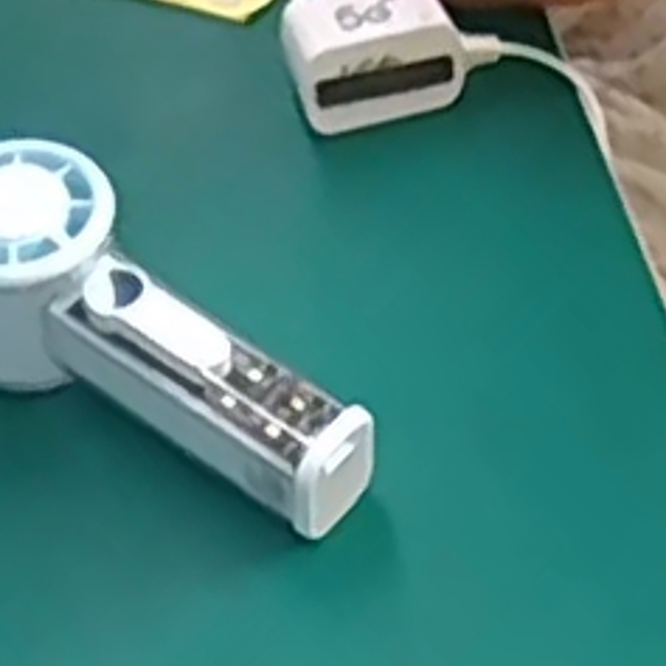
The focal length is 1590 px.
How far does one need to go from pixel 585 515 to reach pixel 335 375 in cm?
8.7

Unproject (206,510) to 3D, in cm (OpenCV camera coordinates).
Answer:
(-3.7, 5.2, 47.6)

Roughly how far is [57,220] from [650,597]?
0.199 meters

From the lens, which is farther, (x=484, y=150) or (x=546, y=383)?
(x=484, y=150)

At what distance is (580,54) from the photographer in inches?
31.19

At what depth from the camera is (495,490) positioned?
463mm

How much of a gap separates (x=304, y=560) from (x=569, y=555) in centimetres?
7.5

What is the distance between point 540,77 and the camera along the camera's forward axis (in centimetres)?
57.0

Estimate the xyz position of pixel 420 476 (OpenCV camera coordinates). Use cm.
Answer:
(2.5, 4.1, 46.8)

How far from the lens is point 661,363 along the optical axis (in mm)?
487

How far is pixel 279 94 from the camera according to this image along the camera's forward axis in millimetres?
581

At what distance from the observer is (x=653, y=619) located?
435mm

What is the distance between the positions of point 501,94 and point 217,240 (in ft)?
0.391

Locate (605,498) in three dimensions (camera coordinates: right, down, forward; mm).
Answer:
(77, 47, 457)

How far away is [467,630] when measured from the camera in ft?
1.459

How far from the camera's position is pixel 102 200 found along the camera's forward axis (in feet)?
1.562

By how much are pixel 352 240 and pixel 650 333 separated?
10.1 centimetres

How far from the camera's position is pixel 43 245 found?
46.5cm

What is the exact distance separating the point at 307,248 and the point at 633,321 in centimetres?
10.8

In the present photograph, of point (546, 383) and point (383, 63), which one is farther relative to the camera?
point (383, 63)
